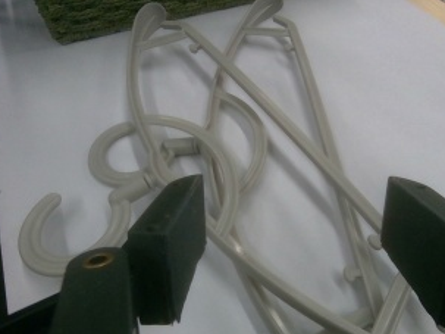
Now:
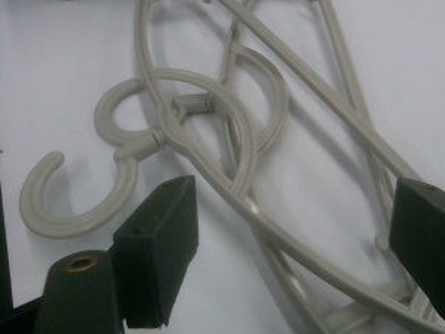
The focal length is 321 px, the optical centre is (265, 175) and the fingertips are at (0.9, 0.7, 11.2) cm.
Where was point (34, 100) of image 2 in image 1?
[31, 143]
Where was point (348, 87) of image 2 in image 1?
[321, 134]
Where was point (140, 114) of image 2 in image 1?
[131, 156]
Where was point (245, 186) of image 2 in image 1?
[229, 225]
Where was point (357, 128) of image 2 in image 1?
[329, 173]
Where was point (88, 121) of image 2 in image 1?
[83, 163]
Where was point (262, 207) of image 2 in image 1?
[244, 245]
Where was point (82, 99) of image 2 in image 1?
[77, 141]
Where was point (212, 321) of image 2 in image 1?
out of view
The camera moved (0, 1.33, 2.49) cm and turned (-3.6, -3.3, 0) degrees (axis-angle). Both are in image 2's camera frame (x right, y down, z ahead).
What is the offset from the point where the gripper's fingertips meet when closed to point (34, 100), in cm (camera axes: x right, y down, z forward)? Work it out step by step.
In image 1: (31, 143)
Lens distortion: small
With the camera's turn undone = (31, 143) rotated by (3.6, 3.3, 0) degrees = (56, 124)
Disparity in y = 124 − 100 = 24 px
Pixels from centre = 124 − 175 = -51 px
Depth = (focal length × move down − pixels from centre × move ahead) / disparity = (321 × 1.33 − (-51) × 2.49) / 24 = (426.93 − (-126.99)) / 24 = 553.92 / 24 = 23.1 cm
Right of the camera ≈ -16.8 cm
Down from the camera ≈ -5.4 cm
From the fingertips = (right, down, depth) − fingertips = (-16.8, -5.4, 23.1) − (0.9, 0.7, 11.2) = (-17.7, -6.1, 11.9) cm
Would closing now pinch that exact spot? no
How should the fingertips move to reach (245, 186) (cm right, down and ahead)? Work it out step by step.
In image 1: (229, 225)
Lens distortion: small
With the camera's turn undone = (229, 225) rotated by (3.6, 3.3, 0) degrees = (248, 204)
Disparity in y = 204 − 186 = 18 px
Pixels from centre = 204 − 175 = 29 px
Depth = (focal length × move down − pixels from centre × move ahead) / disparity = (321 × 1.33 − 29 × 2.49) / 18 = (426.93 − 72.21) / 18 = 354.72 / 18 = 19.7 cm
Right of the camera = (x − centre x) × depth / focal length = (245 − 265) × 19.7 / 321 = -1.2 cm
Down from the camera = (y − centre y) × depth / focal length = (186 − 175) × 19.7 / 321 = 0.7 cm
From the fingertips = (right, down, depth) − fingertips = (-1.2, 0.7, 19.7) − (0.9, 0.7, 11.2) = (-2.1, 0.0, 8.5) cm
Would closing now pinch that exact spot? no
